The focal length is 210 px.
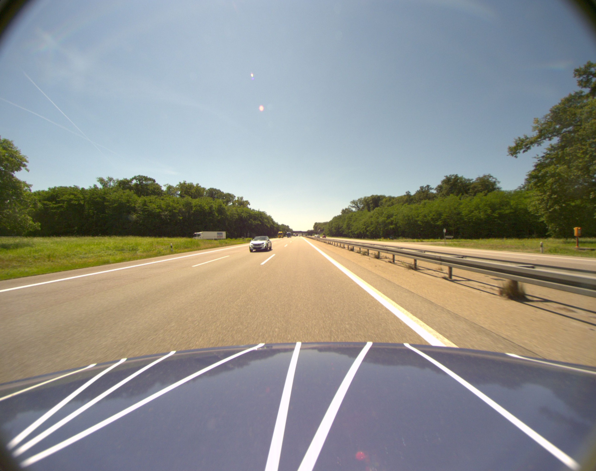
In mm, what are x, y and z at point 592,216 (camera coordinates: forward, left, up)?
(24295, -34042, 2461)

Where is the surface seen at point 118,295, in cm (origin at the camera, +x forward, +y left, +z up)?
(634, 547, -175)

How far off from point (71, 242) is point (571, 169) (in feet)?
197

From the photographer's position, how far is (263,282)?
739 cm

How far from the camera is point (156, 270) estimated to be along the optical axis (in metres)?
11.1

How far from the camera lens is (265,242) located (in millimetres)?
20484

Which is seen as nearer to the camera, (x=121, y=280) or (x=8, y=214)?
(x=121, y=280)

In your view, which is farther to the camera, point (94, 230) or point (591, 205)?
point (94, 230)

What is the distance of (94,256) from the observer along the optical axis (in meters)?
17.2

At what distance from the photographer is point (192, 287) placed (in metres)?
7.12

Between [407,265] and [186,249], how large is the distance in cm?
2437

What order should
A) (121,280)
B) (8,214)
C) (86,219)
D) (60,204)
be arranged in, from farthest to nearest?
(86,219) → (60,204) → (8,214) → (121,280)

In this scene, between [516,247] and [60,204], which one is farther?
[60,204]

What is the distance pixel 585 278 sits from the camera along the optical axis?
7.60 metres

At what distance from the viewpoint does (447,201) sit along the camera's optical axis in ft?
217

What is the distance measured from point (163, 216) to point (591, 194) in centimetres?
8713

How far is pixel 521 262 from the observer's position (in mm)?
12462

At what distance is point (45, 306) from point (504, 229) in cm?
8460

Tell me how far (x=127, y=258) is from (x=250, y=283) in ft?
49.4

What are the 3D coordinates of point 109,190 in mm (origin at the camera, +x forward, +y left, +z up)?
(65416, 59327, 14852)

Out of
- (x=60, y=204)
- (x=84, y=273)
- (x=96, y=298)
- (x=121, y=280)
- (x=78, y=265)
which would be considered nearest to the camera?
(x=96, y=298)

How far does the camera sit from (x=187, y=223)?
72153 millimetres

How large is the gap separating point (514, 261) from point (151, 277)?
19.9m
